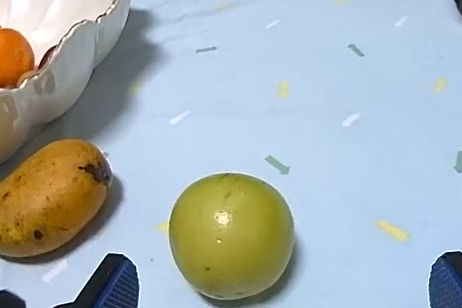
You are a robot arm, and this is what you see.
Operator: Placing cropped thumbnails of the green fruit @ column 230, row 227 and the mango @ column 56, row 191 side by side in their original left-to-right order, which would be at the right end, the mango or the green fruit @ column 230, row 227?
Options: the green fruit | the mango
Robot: the green fruit
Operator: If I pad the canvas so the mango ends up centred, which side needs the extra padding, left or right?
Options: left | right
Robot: left
